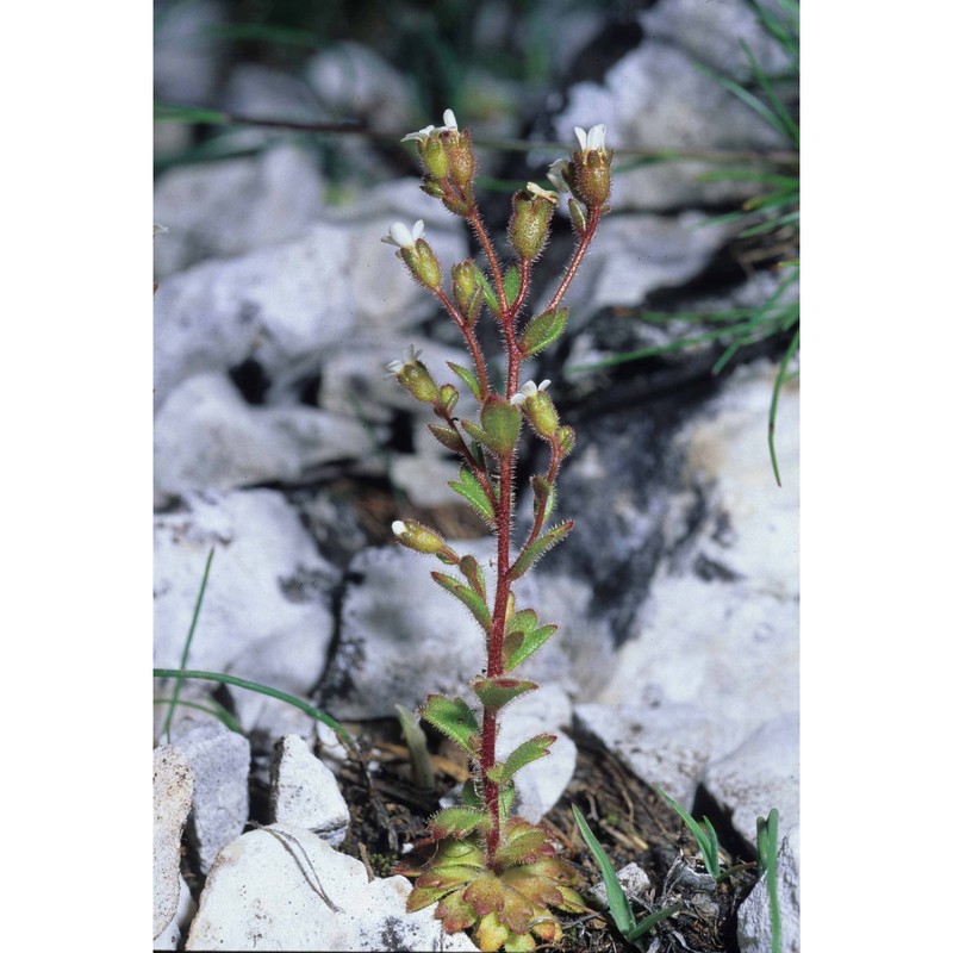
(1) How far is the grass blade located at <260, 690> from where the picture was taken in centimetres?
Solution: about 18.7 centimeters
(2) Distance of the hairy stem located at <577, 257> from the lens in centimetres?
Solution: about 16.9 centimeters
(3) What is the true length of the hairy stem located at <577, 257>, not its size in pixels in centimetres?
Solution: about 1.1 centimeters
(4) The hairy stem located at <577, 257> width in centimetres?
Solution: about 0.1 centimeters
